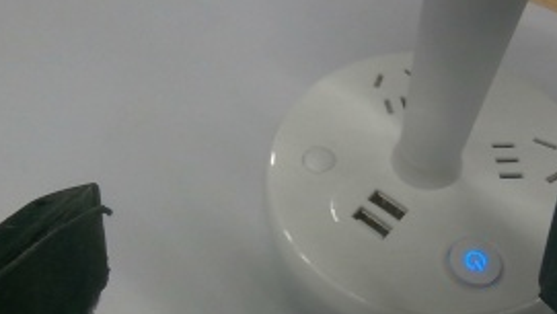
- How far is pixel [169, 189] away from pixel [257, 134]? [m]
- about 0.048 m
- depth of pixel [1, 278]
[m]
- about 0.058 m
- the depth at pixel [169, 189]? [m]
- about 0.201 m
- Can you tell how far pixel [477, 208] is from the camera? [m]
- about 0.147 m
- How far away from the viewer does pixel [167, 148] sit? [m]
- about 0.214 m
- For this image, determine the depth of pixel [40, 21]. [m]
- about 0.283 m
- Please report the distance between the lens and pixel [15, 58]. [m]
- about 0.265 m
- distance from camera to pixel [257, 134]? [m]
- about 0.213 m
